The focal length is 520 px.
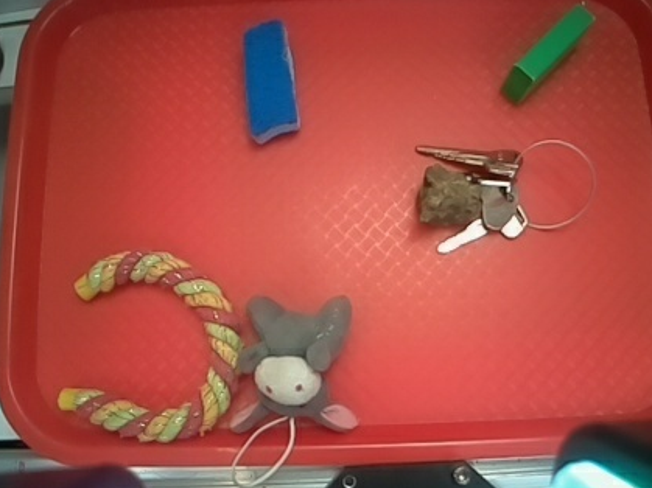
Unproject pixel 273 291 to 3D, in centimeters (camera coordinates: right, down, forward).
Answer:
(-3.1, 2.7, 29.8)

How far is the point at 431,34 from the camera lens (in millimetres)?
331

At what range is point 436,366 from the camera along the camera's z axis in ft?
0.93

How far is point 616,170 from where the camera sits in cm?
30.3

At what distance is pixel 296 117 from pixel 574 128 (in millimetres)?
171

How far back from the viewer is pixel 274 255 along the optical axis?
30.3cm

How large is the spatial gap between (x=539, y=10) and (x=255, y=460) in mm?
327

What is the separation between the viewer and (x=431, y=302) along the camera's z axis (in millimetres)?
291

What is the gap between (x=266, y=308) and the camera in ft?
0.91

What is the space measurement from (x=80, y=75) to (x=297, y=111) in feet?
0.47

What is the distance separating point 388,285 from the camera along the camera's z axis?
29.4 cm

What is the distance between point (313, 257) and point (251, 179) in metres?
0.06

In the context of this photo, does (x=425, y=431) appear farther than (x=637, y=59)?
No

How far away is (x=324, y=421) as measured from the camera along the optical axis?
0.26m

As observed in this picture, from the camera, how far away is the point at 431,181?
0.914ft

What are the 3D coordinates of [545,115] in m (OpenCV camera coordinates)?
(0.135, -0.080, 0.314)

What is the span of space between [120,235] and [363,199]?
145mm

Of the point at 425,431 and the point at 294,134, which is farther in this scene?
the point at 294,134

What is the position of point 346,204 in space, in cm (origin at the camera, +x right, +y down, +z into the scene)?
(1.2, -2.4, 30.7)

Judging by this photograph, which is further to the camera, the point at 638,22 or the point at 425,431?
the point at 638,22

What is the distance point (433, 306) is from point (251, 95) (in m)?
0.16
